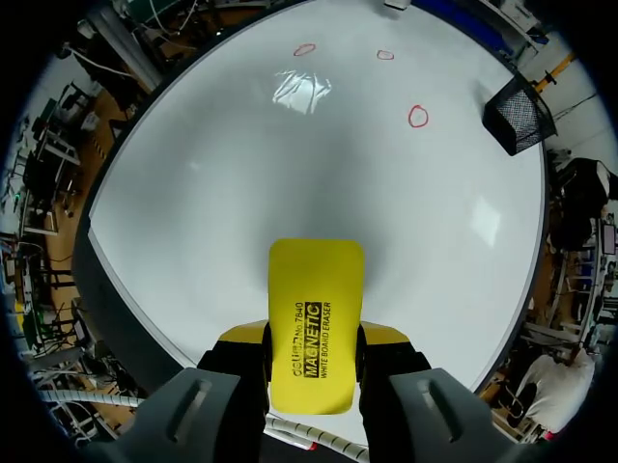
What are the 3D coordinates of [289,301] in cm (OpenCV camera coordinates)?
(-1.2, 3.1, 9.2)

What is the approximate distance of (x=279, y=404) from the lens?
80mm

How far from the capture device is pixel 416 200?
6.44 inches

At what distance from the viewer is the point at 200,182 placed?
165 mm

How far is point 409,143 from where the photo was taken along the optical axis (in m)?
0.169

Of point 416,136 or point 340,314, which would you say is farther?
point 416,136

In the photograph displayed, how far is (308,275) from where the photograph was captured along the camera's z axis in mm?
96

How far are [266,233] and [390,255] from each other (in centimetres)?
10.2

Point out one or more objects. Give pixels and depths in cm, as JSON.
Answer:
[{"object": "yellow eraser", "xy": [316, 319], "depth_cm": 9.0}]

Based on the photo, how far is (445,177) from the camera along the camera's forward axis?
16.6cm

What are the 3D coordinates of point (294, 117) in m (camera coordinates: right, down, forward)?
(-0.018, -0.114, 0.171)

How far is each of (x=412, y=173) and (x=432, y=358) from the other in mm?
182

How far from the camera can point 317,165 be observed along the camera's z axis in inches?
6.54

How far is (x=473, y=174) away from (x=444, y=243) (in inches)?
3.73

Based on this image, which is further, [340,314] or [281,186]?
[281,186]

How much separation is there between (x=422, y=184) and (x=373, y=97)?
0.350ft

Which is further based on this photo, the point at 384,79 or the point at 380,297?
the point at 384,79

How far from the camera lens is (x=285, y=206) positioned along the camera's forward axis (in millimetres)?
163
